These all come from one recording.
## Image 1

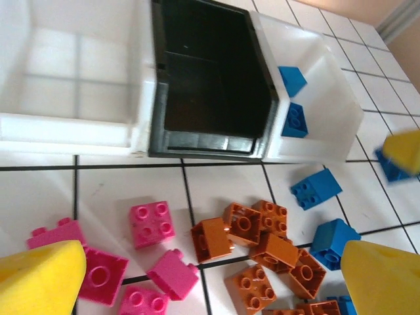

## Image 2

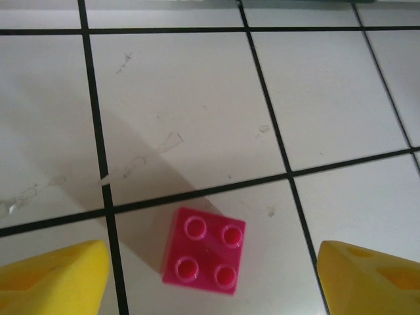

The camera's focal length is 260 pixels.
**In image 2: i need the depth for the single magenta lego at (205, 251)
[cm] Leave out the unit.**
10.8

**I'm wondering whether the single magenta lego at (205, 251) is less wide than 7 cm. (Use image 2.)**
Yes

